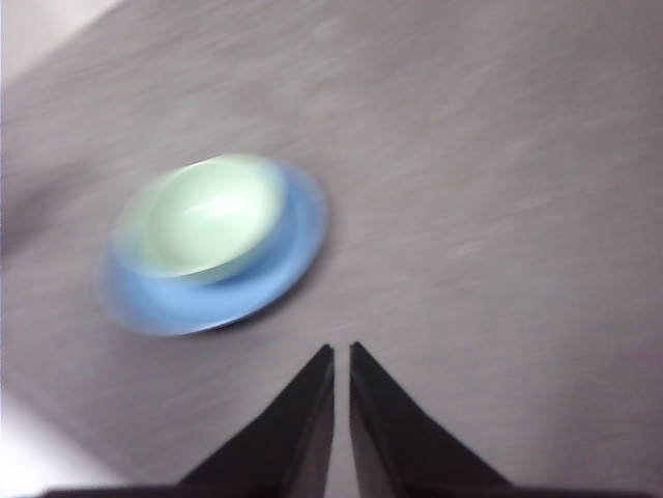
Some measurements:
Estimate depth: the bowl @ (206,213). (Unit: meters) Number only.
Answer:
0.485
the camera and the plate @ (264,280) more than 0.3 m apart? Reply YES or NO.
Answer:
YES
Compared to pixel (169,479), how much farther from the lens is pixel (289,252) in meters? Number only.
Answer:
0.103
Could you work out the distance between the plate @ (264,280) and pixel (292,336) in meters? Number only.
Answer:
0.065
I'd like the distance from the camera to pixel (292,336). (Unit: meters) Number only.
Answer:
0.408
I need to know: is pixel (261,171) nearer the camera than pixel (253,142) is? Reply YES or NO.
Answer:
YES
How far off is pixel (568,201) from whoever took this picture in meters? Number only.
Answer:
0.452
